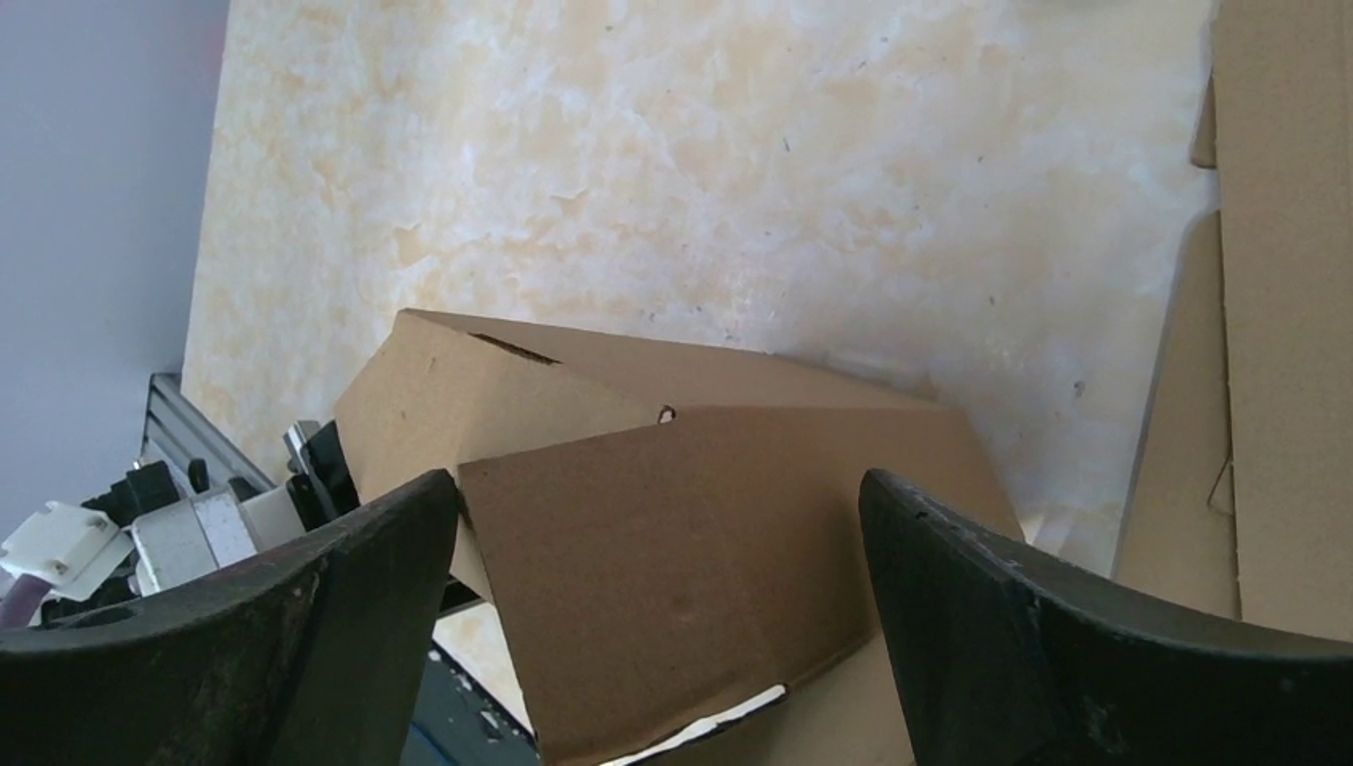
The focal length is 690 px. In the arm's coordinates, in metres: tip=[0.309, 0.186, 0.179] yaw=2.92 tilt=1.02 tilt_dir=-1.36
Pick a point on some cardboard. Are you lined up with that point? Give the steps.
Cardboard: pixel (1280, 43)
Going straight down, the gripper lands at: (658, 482)
Offset right in the image ≈ 0.123 m
Offset up in the image ≈ 0.125 m
Image right, in the arm's axes = (cos(yaw), sin(yaw)) = (cos(2.92), sin(2.92)) = (-0.976, 0.220)
Image up, in the arm's axes = (-sin(yaw), cos(yaw)) = (-0.220, -0.976)
Move = offset right * image right + offset up * image up = 0.123 * (-0.976, 0.220) + 0.125 * (-0.220, -0.976) = (-0.148, -0.095) m
Target = tip + move = (0.309, 0.186) + (-0.148, -0.095) = (0.161, 0.091) m
Distance to move = sqrt((-0.148)^2 + (-0.095)^2) = 0.176 m
Lined up (within 0.02 m)? 0.176 >= 0.02, so no
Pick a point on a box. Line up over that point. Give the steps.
Box: pixel (659, 463)
Going straight down, the gripper lands at: (658, 482)
Offset right in the image ≈ 0.016 m
Offset up in the image ≈ 0.007 m
Image right, in the arm's axes = (cos(yaw), sin(yaw)) = (cos(2.92), sin(2.92)) = (-0.976, 0.220)
Image up, in the arm's axes = (-sin(yaw), cos(yaw)) = (-0.220, -0.976)
Move = offset right * image right + offset up * image up = 0.016 * (-0.976, 0.220) + 0.007 * (-0.220, -0.976) = (-0.017, -0.003) m
Target = tip + move = (0.309, 0.186) + (-0.017, -0.003) = (0.292, 0.183) m
Distance to move = sqrt((-0.017)^2 + (-0.003)^2) = 0.017 m
Lined up before the move (within 0.02 m)? 0.017 < 0.02, so yes
